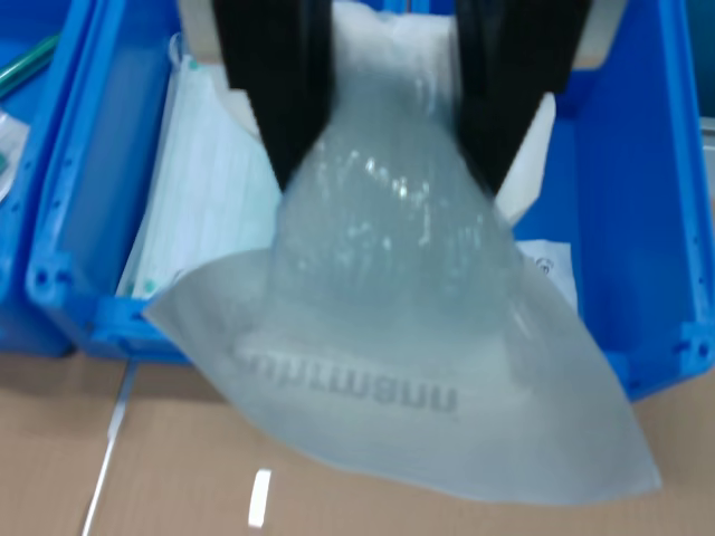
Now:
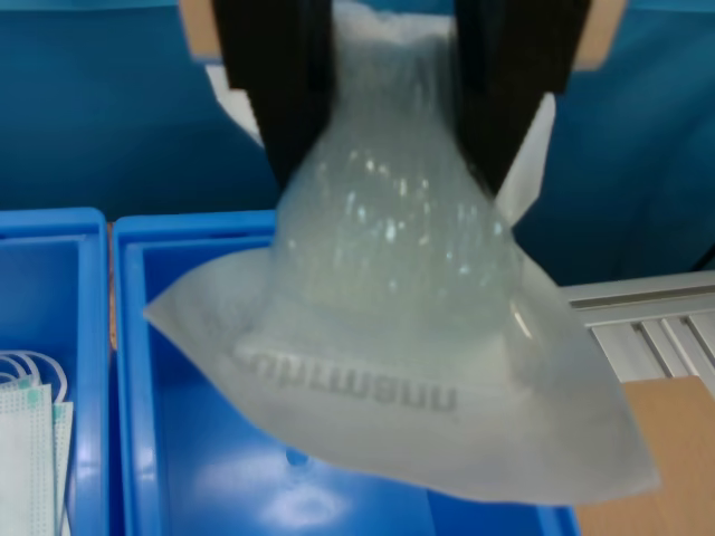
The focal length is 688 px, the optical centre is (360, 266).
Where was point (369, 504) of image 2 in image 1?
[531, 214]
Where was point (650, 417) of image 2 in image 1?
out of view
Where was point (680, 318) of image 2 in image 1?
out of view
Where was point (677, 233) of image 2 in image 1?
out of view
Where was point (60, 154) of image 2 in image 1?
out of view
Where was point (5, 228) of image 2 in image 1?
out of view
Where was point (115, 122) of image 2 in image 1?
out of view
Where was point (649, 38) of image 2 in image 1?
out of view
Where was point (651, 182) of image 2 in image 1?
out of view
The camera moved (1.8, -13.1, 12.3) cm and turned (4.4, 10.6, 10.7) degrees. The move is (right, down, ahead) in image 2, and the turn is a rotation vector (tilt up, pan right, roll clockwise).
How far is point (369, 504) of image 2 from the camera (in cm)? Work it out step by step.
In image 1: (531, 214)
Lens distortion: small
Without the rotation = (531, 214) rotated by (-4.4, -10.6, -10.7) degrees = (393, 249)
Parallax in y = 249 − 504 = -255 px
Pixels from centre = 249 − 266 = -17 px
Depth = (focal length × move down − pixels from centre × move ahead) ÷ parallax = (688 × (-13.1) − (-17) × 12.3) ÷ (-255) = (-9012.8 − (-209.1)) ÷ (-255) = -8803.7 ÷ (-255) = 34.5 cm
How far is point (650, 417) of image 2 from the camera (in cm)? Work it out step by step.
In image 1: out of view, so can't triangulate
Estimated depth ≈ 43.9 cm
